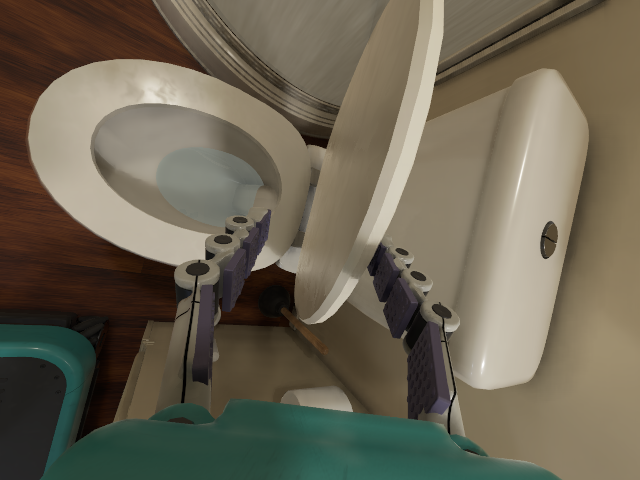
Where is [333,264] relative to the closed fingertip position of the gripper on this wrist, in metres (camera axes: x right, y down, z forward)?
(0.010, 0.013, 0.012)

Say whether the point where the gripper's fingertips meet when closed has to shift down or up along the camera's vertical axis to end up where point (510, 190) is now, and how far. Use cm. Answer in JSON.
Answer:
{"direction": "up", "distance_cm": 6.0}

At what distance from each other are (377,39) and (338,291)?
222 millimetres

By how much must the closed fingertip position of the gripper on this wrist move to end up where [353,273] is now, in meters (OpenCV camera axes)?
(0.019, 0.015, -0.016)

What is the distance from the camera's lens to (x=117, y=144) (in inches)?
17.88

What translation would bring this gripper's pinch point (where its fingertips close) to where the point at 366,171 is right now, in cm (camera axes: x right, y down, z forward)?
(2.7, -4.3, -1.3)

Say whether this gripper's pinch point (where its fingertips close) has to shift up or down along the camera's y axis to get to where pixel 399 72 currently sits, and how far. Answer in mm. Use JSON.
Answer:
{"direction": "up", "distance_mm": 88}

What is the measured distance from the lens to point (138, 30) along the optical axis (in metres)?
0.71

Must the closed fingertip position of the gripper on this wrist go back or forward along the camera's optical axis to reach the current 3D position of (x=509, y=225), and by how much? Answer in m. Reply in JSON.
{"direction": "forward", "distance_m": 0.117}

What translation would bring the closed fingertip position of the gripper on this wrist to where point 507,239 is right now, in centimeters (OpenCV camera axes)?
(21.0, -0.4, 11.6)

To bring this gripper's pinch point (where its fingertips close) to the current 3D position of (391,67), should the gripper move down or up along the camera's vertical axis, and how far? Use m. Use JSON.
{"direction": "up", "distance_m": 0.104}

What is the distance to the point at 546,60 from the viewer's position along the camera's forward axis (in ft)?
1.46

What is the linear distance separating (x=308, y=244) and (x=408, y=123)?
0.28 m

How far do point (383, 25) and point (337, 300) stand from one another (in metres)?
0.23

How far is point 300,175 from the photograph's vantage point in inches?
20.94

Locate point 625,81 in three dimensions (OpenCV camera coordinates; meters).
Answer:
(0.451, -0.234, 0.352)

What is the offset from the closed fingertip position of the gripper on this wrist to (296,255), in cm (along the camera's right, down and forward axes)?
(-5.6, 3.3, 41.9)

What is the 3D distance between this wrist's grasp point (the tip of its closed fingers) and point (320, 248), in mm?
89

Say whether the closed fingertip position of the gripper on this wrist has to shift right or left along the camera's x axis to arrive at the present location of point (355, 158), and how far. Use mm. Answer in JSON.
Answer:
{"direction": "right", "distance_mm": 27}

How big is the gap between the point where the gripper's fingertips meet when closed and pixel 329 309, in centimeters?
4.7
